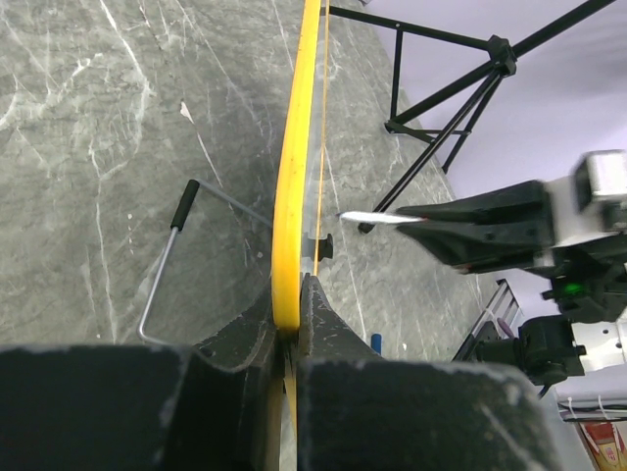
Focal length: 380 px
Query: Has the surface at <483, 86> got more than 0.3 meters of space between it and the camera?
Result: yes
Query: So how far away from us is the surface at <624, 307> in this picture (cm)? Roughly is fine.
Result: The surface at <624, 307> sits about 40 centimeters away.
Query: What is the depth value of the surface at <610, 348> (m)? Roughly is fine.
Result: Maybe 0.49 meters.
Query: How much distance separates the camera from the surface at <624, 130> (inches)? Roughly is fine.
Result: The depth is 27 inches.
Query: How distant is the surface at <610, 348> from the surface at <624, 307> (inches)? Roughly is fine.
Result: 5 inches or so.
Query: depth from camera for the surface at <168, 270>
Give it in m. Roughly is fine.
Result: I'd estimate 0.31 meters.
